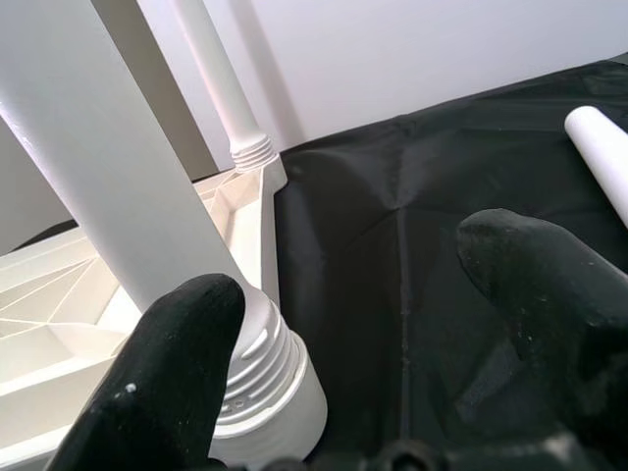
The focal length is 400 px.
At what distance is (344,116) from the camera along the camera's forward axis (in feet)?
2.07

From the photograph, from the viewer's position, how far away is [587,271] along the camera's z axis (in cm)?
6.6

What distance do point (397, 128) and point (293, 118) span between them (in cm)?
19.6

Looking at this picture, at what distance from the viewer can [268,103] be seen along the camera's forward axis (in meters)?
0.64

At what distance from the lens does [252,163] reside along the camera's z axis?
1.549ft

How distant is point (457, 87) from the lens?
58.0cm

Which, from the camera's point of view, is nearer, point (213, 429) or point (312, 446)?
point (213, 429)

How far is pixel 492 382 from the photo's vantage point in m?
0.19

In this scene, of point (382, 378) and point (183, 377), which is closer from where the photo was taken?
point (183, 377)

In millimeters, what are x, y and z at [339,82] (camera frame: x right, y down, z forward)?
(38, -228, 610)

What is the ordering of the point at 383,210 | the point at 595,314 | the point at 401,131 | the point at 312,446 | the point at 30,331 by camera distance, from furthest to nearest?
the point at 401,131
the point at 383,210
the point at 30,331
the point at 312,446
the point at 595,314

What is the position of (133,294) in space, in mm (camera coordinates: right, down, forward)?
(-66, 23, 144)

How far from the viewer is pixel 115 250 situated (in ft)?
0.44

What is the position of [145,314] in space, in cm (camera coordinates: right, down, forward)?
(-3.3, 1.6, 7.8)

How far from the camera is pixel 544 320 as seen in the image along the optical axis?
0.226 ft

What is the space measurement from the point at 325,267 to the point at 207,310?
23.4cm

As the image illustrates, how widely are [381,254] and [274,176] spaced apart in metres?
0.22

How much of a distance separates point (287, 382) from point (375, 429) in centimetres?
5.3

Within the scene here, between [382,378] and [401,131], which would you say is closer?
[382,378]

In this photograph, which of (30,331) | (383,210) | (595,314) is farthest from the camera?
(383,210)

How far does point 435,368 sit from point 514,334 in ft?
0.45

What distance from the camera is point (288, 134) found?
0.66 m

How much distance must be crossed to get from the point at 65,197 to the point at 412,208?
282 mm
